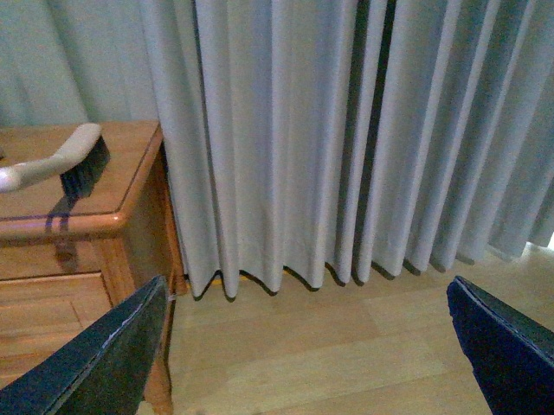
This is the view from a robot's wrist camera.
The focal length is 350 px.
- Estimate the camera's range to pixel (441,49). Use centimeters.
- Roughly 71.5 centimeters.
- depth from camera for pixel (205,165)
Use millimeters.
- Estimated at 819 millimeters.
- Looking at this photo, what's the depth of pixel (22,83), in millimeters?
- Roughly 679 millimeters.
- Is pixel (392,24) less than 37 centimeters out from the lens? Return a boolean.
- False
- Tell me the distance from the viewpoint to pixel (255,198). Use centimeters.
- Maybe 87.8 centimeters.
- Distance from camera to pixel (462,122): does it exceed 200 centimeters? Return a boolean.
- False
